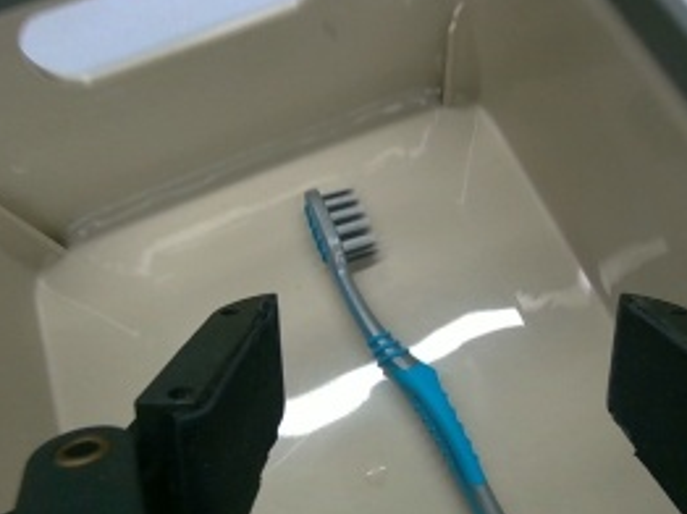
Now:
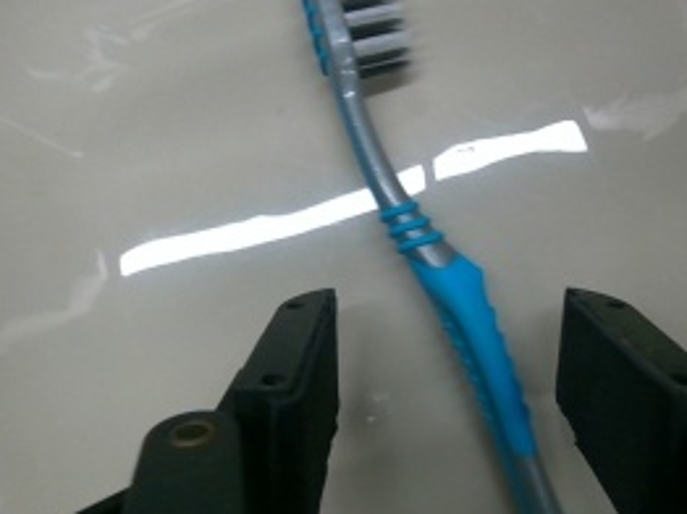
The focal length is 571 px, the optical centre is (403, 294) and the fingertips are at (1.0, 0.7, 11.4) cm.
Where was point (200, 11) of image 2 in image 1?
[240, 231]
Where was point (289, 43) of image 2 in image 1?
[301, 247]
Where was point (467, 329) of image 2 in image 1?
[429, 406]
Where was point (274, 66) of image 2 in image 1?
[290, 261]
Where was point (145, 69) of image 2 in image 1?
[198, 269]
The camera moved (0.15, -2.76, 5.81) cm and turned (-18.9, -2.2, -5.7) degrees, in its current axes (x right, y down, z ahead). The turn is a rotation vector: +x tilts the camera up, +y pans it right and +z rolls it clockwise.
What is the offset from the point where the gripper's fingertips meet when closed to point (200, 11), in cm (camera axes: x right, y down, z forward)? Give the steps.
In image 1: (240, 231)
Lens distortion: small
Corrected for the turn = (240, 231) rotated by (18.9, 2.2, 5.7) degrees = (266, 10)
Parallax in x = 266 − 200 = 66 px
Pixels from centre = 266 − 403 = -137 px
Depth = (focal length × move right − pixels from centre × move ahead) ÷ parallax = (571 × 0.15 − (-137) × 5.81) ÷ 66 = (85.65 − (-795.97)) ÷ 66 = 881.62 ÷ 66 = 13.4 cm
Right of the camera = (x − centre x) × depth ÷ focal length = (200 − 403) × 13.4 ÷ 571 = -4.8 cm
Down from the camera = (y − centre y) × depth ÷ focal length = (11 − 294) × 13.4 ÷ 571 = -6.6 cm
Offset = (right, down, depth) − fingertips = (-4.8, -6.6, 13.4) − (1.0, 0.7, 11.4) = (-5.8, -7.3, 2.0) cm
Between the fingers? no
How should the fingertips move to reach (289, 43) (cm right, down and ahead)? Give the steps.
In image 1: (301, 247)
Lens distortion: small
Corrected for the turn = (301, 247) rotated by (18.9, 2.2, 5.7) degrees = (331, 36)
Parallax in x = 331 − 289 = 42 px
Pixels from centre = 331 − 403 = -72 px
Depth = (focal length × move right − pixels from centre × move ahead) ÷ parallax = (571 × 0.15 − (-72) × 5.81) ÷ 42 = (85.65 − (-418.32)) ÷ 42 = 503.97 ÷ 42 = 12.0 cm
Right of the camera = (x − centre x) × depth ÷ focal length = (289 − 403) × 12.0 ÷ 571 = -2.4 cm
Down from the camera = (y − centre y) × depth ÷ focal length = (43 − 294) × 12.0 ÷ 571 = -5.3 cm
Offset = (right, down, depth) − fingertips = (-2.4, -5.3, 12.0) − (1.0, 0.7, 11.4) = (-3.4, -6.0, 0.6) cm
Between the fingers? no
